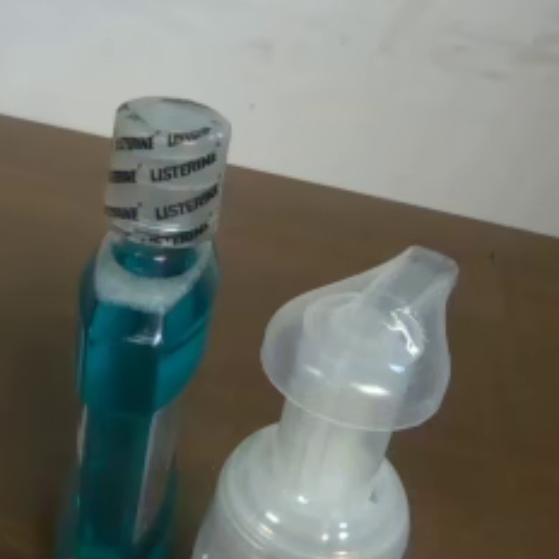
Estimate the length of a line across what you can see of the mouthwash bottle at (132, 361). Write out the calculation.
True size ≈ 3.1 cm
Edges: (79, 352), (191, 373)
Apparent size = √((191 − 79)² + (373 − 352)²) = 114 px
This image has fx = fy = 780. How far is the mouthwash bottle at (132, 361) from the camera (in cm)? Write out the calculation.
Depth = focal length × true size ÷ apparent size = 780 × 3.1 ÷ 114 = 21.2 cm
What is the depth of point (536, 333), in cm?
48.1
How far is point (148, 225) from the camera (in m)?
0.207
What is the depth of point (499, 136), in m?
0.577
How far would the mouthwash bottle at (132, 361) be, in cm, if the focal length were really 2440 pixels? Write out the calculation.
Depth = focal length × true size ÷ apparent size = 2440 × 3.1 ÷ 114 = 66.4 cm
